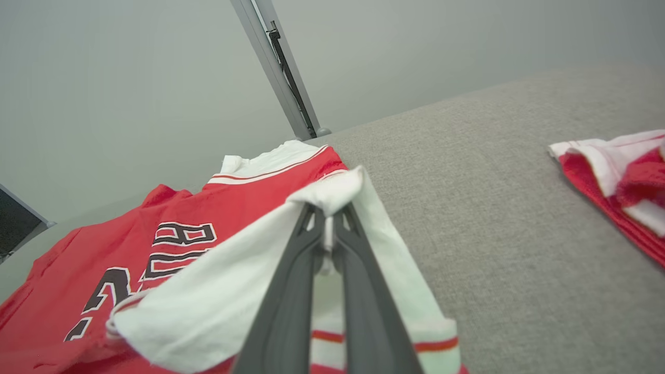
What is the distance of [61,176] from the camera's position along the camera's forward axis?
2.450 feet

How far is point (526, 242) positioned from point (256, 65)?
588mm

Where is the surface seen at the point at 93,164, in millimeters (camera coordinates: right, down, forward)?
(-693, -54, 721)

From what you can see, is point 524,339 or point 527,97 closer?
point 524,339

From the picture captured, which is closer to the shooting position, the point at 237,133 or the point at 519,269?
the point at 519,269

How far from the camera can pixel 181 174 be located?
74.4 centimetres

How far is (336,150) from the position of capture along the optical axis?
0.301 meters

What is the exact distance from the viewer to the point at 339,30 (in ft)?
1.747

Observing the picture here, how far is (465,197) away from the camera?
18.2cm

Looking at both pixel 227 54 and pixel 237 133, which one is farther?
pixel 237 133

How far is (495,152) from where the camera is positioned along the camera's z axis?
208mm

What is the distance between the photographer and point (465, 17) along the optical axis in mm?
507

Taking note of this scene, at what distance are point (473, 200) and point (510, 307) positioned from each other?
7.4cm

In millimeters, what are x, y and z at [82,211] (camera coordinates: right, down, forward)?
(-856, 98, 846)

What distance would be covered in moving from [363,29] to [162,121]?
0.536 metres

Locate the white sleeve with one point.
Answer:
[332, 197]

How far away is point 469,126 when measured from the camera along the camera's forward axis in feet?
0.822

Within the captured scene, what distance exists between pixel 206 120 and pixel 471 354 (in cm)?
69.1
